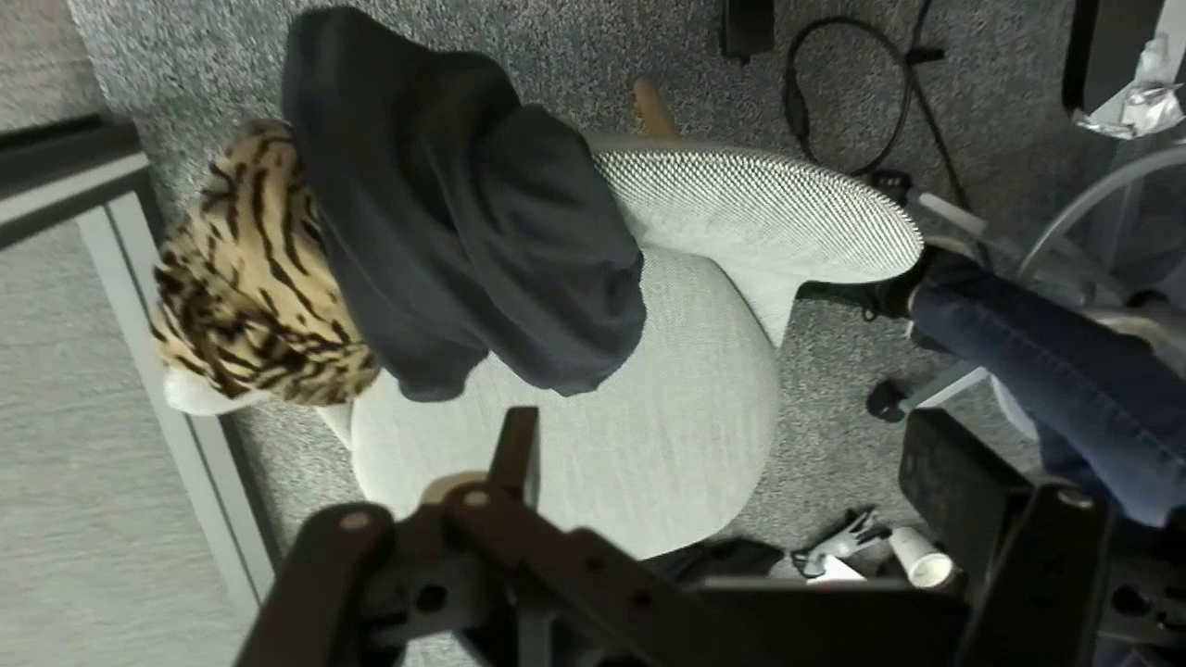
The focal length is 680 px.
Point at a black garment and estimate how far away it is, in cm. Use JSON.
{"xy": [484, 256], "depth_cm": 26.4}
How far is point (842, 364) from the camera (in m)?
1.266
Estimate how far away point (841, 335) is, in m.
1.241
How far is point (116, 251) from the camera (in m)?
0.986
